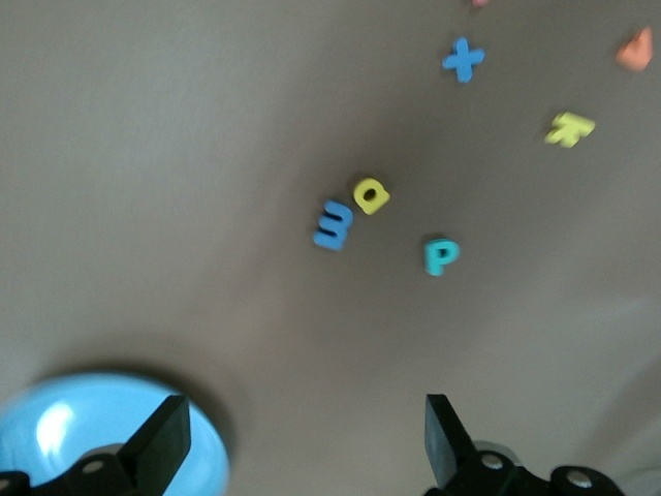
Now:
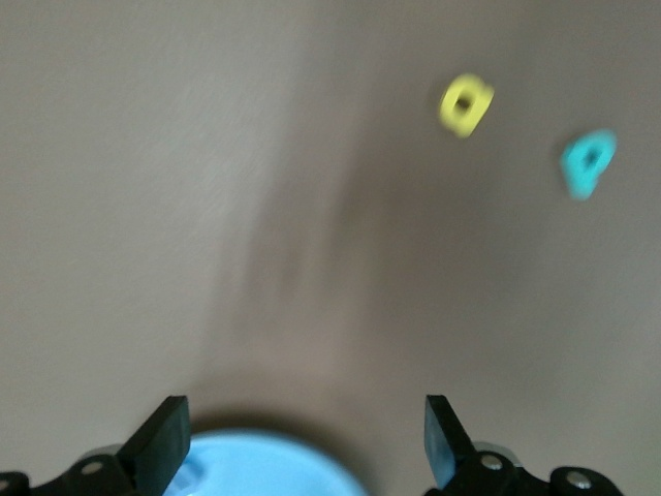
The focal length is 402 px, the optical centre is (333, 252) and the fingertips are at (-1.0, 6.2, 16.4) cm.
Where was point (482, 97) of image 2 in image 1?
[382, 196]
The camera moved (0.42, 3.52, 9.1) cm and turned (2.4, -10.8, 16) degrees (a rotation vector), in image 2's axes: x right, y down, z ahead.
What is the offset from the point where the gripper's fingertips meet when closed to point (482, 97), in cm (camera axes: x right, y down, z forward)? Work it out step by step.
In image 1: (382, 196)
Lens distortion: small
With the camera's turn undone = (382, 196) rotated by (-2.4, 10.8, -16) degrees = (444, 189)
Disparity in y = 189 - 97 = 92 px
Pixels from centre = 189 - 252 = -63 px
Depth = (focal length * move down - pixels from centre * move ahead) / disparity = (402 * 3.52 - (-63) * 9.1) / 92 = (1415.04 - (-573.3)) / 92 = 1988.34 / 92 = 21.6 cm
Right of the camera = (x - centre x) * depth / focal length = (482 - 333) * 21.6 / 402 = 8.0 cm
Down from the camera = (y - centre y) * depth / focal length = (97 - 252) * 21.6 / 402 = -8.3 cm
From the fingertips = (right, down, depth) - fingertips = (8.0, -8.3, 21.6) - (-1.0, 6.2, 16.4) = (9.0, -14.5, 5.2) cm
Between the fingers? no
